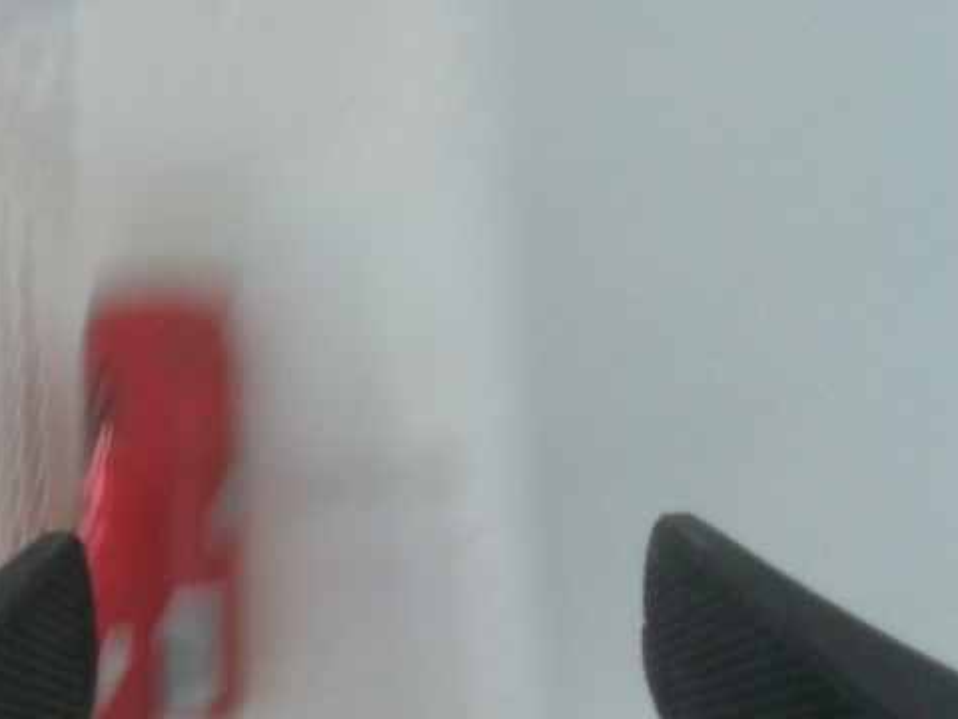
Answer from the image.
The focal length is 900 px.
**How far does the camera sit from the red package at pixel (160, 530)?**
27.1 cm.

